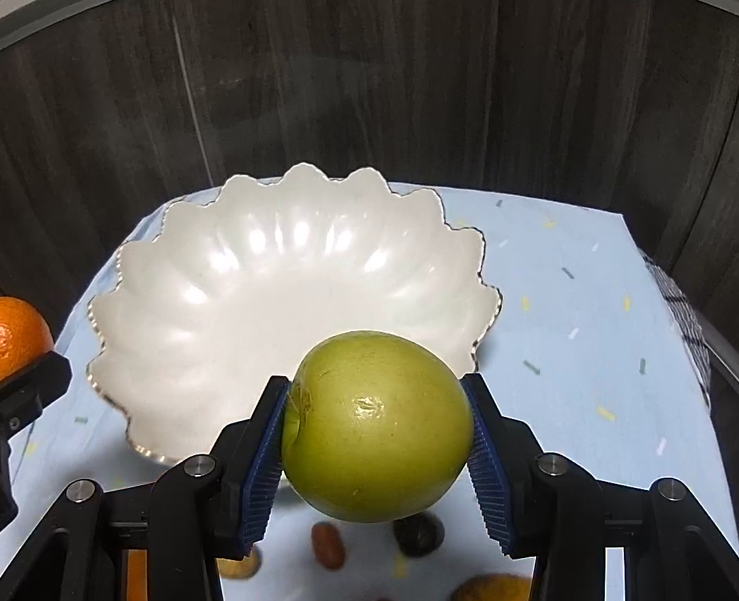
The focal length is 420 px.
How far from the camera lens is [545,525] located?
0.064 m

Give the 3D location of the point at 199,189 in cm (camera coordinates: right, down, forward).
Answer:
(-23.1, -14.7, 52.2)

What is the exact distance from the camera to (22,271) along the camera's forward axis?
0.469 m

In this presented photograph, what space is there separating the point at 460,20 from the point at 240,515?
0.620 metres

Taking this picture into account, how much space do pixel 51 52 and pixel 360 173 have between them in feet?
1.310

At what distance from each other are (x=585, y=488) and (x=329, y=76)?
53.7 centimetres

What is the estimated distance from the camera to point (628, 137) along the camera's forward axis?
1.251ft

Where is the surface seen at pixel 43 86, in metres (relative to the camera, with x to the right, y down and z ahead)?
(-0.388, -0.243, 0.335)

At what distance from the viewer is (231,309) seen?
33.4cm

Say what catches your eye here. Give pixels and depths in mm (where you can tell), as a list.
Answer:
- mandarin (6, 343)
- light blue tablecloth (572, 322): 314 mm
- green apple (379, 429): 81 mm

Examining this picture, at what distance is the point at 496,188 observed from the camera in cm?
67.6

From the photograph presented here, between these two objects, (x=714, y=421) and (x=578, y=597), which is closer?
(x=578, y=597)

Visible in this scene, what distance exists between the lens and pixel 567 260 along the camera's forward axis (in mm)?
364

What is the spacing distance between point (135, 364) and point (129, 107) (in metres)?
0.337

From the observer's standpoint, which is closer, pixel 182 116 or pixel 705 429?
pixel 705 429

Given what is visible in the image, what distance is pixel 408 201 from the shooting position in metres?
0.338

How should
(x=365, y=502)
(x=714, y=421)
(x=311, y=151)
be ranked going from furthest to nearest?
(x=311, y=151)
(x=714, y=421)
(x=365, y=502)

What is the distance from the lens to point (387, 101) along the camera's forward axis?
1.774ft
